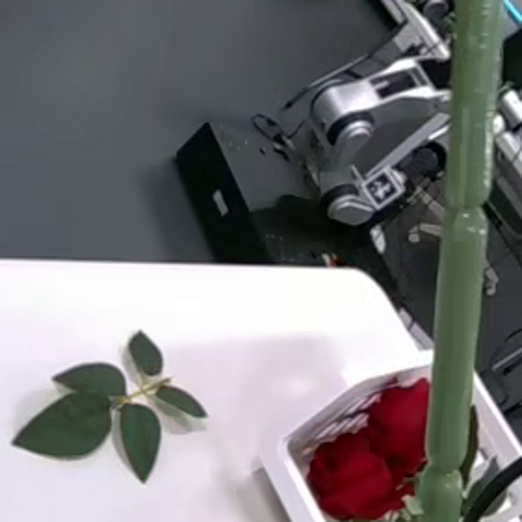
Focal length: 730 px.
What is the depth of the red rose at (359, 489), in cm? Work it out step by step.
Physical span ≈ 8.0 cm
Opposite edges: (323, 443), (381, 516)
Span in pixels = √((381 - 323)² + (516 - 443)²) = 93 px
Depth = focal length · physical span / span in pixels = 730 · 8.0 / 93 = 62.8 cm
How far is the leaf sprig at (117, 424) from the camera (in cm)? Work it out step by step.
Physical span ≈ 9.2 cm
Opposite edges: (61, 371), (154, 459)
Span in pixels = √((154 - 61)² + (459 - 371)²) = 128 px
Depth = focal length · physical span / span in pixels = 730 · 9.2 / 128 = 52.5 cm
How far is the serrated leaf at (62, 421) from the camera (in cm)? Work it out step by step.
Physical span ≈ 3.9 cm
Opposite edges: (62, 398), (62, 457)
Span in pixels = 457 - 398 = 59 px
Depth = focal length · physical span / span in pixels = 730 · 3.9 / 59 = 48.3 cm
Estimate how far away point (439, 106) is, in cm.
206.8
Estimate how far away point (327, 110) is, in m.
2.02
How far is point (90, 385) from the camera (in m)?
0.52
